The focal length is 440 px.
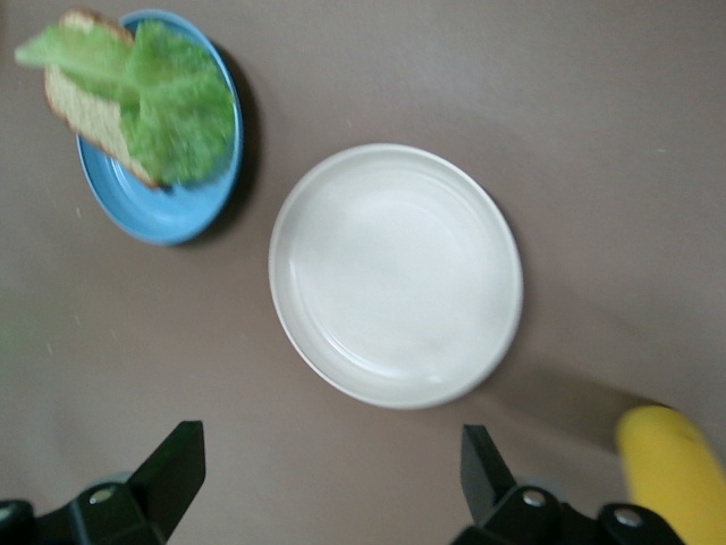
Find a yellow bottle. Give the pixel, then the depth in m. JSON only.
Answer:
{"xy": [675, 472], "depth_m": 0.227}

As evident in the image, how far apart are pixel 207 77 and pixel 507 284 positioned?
29.0 centimetres

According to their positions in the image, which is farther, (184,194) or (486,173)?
(184,194)

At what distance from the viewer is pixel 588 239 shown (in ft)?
0.958

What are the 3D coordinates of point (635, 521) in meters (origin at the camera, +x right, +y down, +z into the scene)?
(0.058, 0.053, 0.093)

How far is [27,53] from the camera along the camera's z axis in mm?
366

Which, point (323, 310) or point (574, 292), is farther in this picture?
point (323, 310)

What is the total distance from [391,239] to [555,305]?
12.8 centimetres

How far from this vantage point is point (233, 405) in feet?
1.457

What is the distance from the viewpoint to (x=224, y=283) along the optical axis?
423 mm

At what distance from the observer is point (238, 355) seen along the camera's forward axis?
43.0cm

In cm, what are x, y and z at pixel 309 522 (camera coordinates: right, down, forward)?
(-5.6, 24.4, 42.9)

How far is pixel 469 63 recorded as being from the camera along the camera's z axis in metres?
0.304

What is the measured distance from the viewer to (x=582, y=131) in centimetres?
28.3

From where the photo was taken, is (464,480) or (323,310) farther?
(323,310)

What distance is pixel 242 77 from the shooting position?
0.380 m

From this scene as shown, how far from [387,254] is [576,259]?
13.5 cm

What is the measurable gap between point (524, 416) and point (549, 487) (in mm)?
58
